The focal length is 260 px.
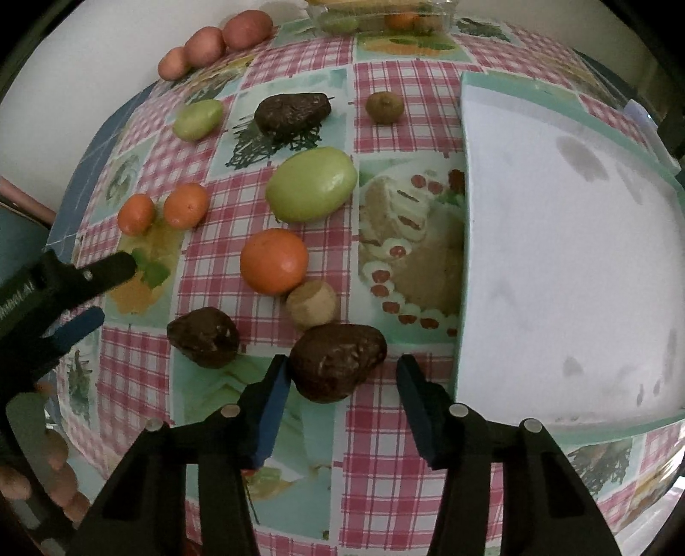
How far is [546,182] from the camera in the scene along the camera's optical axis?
0.414 ft

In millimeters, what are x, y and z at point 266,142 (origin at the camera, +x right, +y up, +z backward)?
(-60, 122, -179)

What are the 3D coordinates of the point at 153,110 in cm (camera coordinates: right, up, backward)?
(-29.6, 29.0, -25.7)

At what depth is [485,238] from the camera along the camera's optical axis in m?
0.13

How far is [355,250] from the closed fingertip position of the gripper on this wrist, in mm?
63

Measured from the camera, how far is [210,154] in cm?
19.2

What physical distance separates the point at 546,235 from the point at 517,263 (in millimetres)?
32

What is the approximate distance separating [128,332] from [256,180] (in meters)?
0.17

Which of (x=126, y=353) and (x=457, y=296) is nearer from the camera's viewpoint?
(x=457, y=296)

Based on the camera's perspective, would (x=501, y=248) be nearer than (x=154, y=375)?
Yes

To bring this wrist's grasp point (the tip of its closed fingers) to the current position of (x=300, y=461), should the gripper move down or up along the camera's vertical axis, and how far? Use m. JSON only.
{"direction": "down", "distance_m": 0.056}

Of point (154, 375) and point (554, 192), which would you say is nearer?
point (554, 192)

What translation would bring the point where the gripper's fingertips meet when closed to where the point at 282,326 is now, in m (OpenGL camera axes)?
(-0.034, 0.019, -0.014)

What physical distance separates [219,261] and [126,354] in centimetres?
12.5

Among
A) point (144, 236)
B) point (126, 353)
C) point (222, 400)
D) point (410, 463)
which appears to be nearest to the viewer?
point (410, 463)

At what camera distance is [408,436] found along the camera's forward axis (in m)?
0.12

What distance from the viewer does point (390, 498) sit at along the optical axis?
0.359ft

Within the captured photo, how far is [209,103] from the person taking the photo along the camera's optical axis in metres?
0.17

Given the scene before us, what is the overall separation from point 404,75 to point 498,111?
87 millimetres

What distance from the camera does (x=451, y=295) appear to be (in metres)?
0.13

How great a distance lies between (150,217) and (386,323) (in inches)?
8.36

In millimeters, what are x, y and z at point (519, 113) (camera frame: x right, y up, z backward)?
(145, 147, -138)

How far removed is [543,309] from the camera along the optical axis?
0.373ft

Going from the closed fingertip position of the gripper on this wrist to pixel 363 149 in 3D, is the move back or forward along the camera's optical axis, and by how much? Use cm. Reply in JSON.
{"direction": "forward", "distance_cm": 2.9}

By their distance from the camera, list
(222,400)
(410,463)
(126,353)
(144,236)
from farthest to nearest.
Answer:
(144,236) > (126,353) > (222,400) > (410,463)

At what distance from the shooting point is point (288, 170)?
126 millimetres

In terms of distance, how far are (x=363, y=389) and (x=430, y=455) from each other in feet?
0.22
